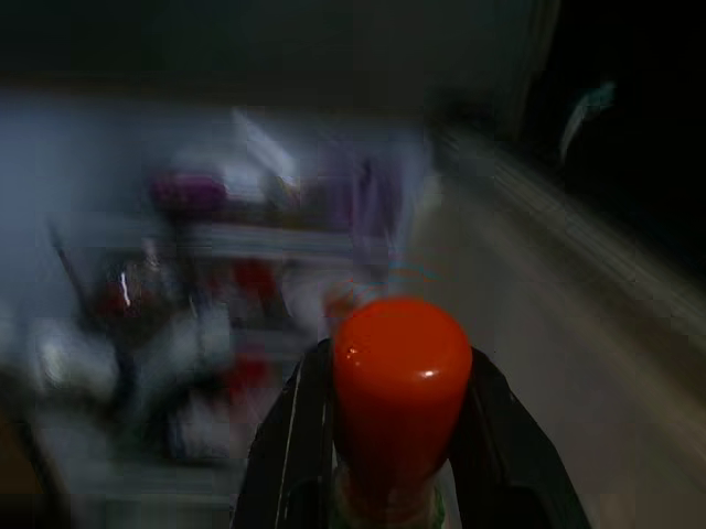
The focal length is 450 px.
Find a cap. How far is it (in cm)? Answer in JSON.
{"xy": [402, 370], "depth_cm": 7.1}
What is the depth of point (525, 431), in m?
0.073
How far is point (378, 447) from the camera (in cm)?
7.7
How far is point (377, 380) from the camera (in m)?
0.071
